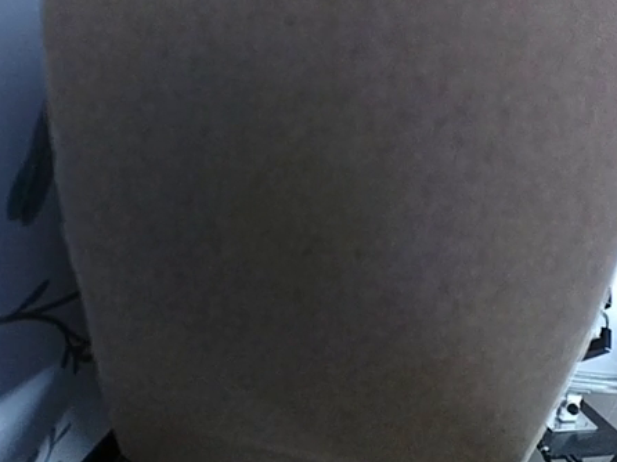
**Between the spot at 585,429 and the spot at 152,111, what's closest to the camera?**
the spot at 152,111

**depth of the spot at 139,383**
6.0 centimeters

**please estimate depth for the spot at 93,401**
10.9 centimeters

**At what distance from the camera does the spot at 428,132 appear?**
4.1 centimeters

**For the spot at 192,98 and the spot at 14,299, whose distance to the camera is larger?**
the spot at 14,299

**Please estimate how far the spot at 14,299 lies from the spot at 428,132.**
7.6 centimeters

